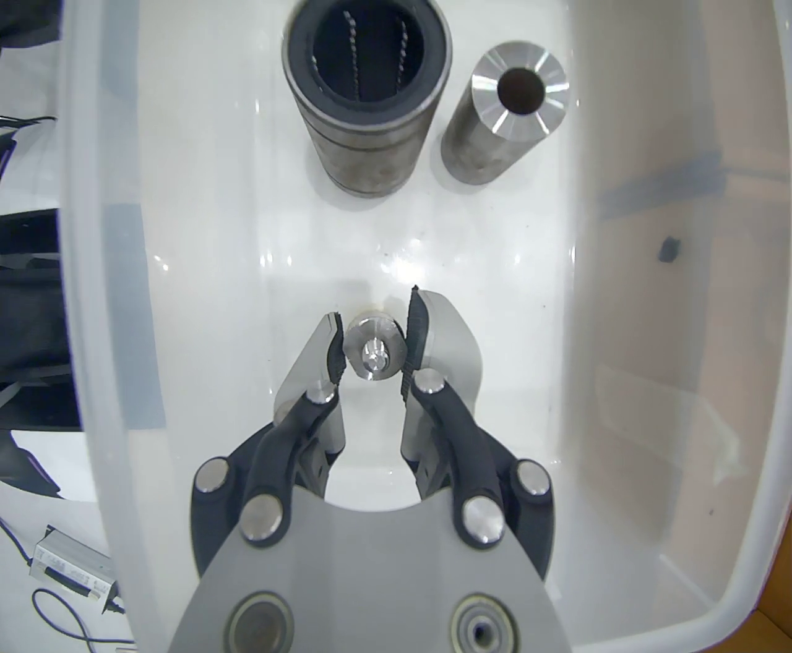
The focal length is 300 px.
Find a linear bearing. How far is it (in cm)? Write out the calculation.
Pixel: (364, 122)
Edge pixels: (294, 98), (440, 98)
Size in the image = 440 - 294 = 146 px
Actual size ~ 4.3 cm
Depth = focal length * actual size / size in the image = 300 * 4.3 / 146 = 8.8 cm
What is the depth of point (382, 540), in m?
0.054
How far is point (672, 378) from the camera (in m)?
0.108
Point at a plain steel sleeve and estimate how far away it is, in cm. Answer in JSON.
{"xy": [502, 122], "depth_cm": 10.5}
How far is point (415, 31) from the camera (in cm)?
8.6
